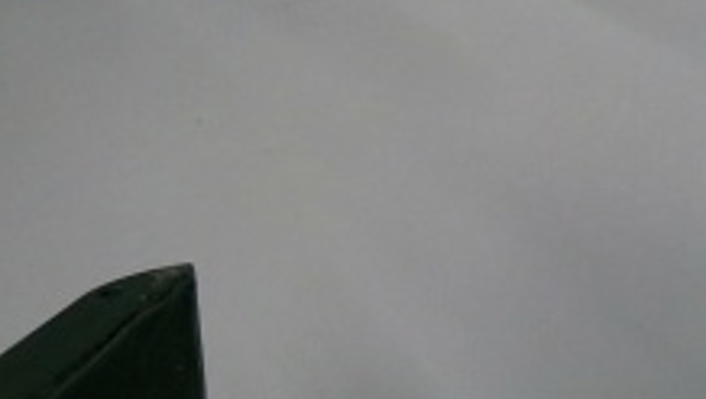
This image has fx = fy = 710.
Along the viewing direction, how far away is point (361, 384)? Somewhere near 14.9 cm.
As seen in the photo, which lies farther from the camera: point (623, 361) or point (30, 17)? The more distant is point (30, 17).
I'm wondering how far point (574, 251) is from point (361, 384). About 5.6 cm, straight-line.
